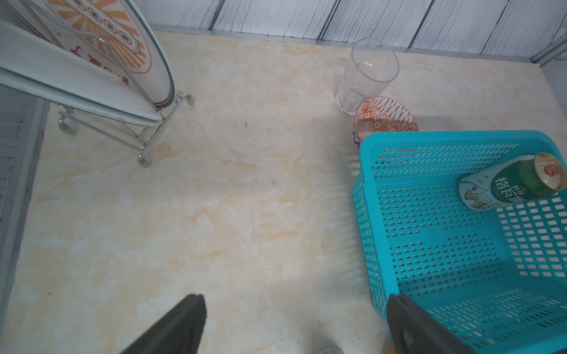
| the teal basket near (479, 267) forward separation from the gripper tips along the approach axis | 18 cm. |
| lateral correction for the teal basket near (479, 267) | Right. |
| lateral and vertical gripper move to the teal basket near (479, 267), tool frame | Right: 33 cm, down: 19 cm. |
